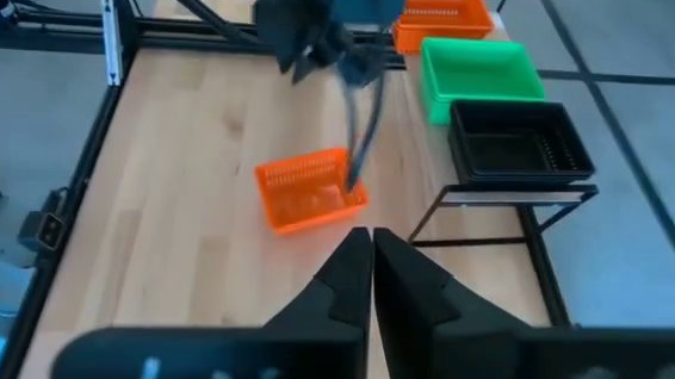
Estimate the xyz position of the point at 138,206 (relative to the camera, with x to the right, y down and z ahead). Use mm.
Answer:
(-317, 27, 605)

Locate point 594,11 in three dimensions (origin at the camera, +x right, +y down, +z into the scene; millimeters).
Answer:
(1674, -1162, 2453)

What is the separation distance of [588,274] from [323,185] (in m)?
1.37

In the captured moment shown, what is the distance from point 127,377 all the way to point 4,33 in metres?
1.01

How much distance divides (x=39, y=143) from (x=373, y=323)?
6.349 ft

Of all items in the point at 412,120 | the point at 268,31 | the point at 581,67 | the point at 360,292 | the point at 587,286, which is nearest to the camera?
the point at 360,292

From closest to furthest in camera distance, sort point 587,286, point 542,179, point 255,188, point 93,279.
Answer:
point 542,179 < point 93,279 < point 255,188 < point 587,286

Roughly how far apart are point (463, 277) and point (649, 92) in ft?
7.32

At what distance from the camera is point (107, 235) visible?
22.68 inches

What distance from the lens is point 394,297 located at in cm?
7.9

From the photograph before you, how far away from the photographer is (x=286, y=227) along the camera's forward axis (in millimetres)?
575

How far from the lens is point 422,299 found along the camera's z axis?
65mm

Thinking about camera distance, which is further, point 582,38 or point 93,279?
point 582,38

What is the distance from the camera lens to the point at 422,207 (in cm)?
66.3

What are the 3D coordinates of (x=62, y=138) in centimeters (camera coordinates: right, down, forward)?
(-116.1, -21.4, 158.0)

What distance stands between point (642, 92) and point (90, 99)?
9.286 ft

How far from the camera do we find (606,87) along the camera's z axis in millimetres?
2085

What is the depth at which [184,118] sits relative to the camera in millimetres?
702

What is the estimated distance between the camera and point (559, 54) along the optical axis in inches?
86.29

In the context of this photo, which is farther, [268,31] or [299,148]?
[299,148]

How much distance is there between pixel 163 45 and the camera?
2.582 ft

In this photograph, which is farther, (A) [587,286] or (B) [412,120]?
(A) [587,286]

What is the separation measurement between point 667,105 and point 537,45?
2.432 feet
